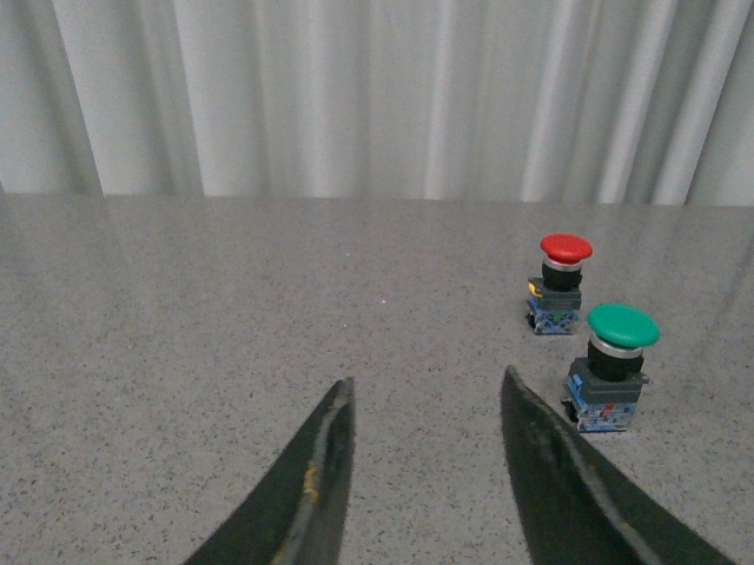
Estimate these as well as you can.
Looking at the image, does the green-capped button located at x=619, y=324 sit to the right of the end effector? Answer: Yes
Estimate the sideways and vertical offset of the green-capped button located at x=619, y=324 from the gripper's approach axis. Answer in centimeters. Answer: Right: 12.6 centimeters; down: 8.2 centimeters
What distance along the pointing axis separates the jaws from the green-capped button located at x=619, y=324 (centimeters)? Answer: 13.9 centimeters
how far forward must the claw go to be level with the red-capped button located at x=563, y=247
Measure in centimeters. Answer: 24.2 centimeters
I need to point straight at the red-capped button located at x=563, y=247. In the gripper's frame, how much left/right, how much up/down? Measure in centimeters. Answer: Right: 13.1 centimeters; down: 8.2 centimeters
